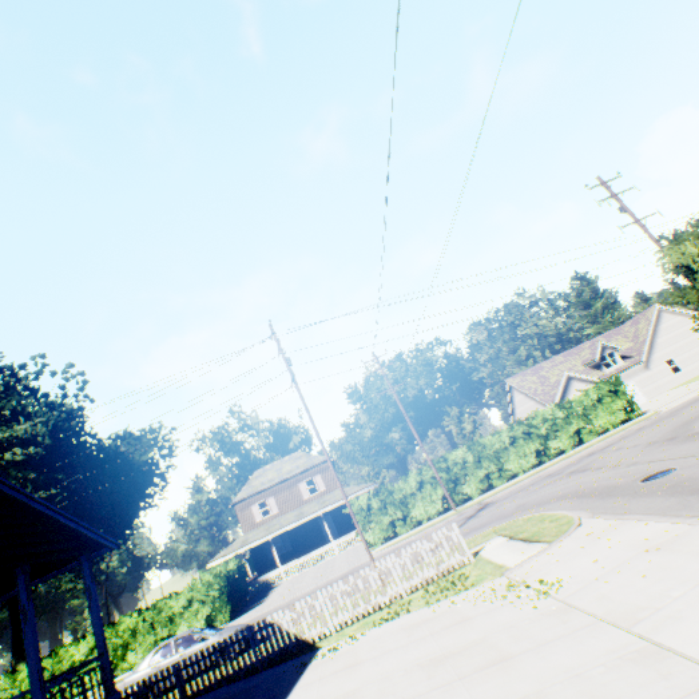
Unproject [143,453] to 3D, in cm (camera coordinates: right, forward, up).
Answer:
(-2571, 5185, -1297)

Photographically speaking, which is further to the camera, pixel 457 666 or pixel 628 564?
pixel 628 564

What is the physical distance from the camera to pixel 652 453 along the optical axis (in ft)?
59.5

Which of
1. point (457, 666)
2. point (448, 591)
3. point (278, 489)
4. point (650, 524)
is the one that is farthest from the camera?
point (278, 489)

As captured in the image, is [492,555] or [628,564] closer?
[628,564]

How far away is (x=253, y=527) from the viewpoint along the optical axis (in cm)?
4108

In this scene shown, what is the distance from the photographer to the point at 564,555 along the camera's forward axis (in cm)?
1107

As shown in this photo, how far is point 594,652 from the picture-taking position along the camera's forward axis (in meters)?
6.48

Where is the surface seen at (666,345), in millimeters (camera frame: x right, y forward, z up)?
(31431, 45088, 421)

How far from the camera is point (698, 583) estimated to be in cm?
708

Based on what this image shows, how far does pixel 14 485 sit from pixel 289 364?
11.7 meters

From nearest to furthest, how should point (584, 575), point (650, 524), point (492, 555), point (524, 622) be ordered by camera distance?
point (524, 622) < point (584, 575) < point (650, 524) < point (492, 555)

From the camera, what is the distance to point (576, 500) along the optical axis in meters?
16.4

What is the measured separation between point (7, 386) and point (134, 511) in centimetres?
2210

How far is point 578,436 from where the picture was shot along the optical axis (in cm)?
3231

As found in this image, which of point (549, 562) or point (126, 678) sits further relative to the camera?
point (126, 678)

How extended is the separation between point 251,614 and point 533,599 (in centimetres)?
2228

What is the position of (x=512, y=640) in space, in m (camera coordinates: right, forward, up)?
(2.77, 7.77, -5.02)

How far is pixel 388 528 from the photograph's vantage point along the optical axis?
97.4ft

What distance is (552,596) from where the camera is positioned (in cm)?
913

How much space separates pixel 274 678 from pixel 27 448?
45994 mm

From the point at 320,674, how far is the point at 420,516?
21478 millimetres

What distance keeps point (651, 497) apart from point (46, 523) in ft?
52.5
